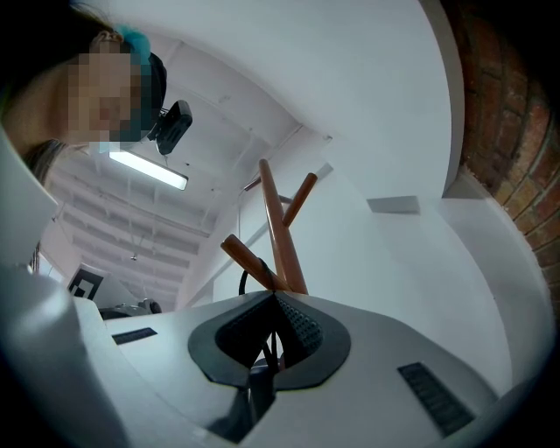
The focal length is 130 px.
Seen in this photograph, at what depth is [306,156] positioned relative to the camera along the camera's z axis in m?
1.113

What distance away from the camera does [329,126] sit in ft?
2.547

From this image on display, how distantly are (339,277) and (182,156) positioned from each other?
89.15 inches

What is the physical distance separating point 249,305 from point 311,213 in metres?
0.852

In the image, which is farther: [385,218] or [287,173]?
[287,173]

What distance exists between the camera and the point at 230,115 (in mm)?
1250

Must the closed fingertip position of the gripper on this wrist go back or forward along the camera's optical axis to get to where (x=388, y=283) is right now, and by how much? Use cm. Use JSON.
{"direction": "forward", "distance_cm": 31.5}

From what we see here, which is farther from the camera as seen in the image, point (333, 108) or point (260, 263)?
point (333, 108)

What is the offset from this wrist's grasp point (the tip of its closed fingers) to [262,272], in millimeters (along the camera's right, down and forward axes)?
(-11, -5, 17)

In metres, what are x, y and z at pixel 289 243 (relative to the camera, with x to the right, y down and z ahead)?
(0.011, 0.025, 0.159)

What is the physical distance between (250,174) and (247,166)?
0.439ft

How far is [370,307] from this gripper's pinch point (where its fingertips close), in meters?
0.582

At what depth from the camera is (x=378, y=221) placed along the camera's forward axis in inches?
21.54

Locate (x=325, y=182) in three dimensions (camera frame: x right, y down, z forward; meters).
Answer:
(0.326, -0.290, 0.896)

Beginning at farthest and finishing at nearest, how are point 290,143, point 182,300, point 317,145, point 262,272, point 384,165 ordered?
point 182,300, point 290,143, point 317,145, point 384,165, point 262,272

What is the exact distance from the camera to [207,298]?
2.191 metres

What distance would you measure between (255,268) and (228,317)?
58 millimetres

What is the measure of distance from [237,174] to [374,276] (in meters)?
2.033

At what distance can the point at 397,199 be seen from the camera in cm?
42.7

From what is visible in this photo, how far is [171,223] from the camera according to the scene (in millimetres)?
2246

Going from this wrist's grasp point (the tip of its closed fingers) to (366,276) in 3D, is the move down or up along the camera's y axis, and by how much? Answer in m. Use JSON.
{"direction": "down", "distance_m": 0.185}

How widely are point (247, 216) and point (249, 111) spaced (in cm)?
126.7

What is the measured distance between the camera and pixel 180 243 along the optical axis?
2.932 m

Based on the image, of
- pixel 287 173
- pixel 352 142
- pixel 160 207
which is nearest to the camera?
pixel 352 142

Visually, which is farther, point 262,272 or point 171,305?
point 171,305

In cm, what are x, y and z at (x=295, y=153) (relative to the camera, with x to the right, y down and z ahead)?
(15.6, -72.2, 127.7)

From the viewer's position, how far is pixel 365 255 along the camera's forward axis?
540 mm
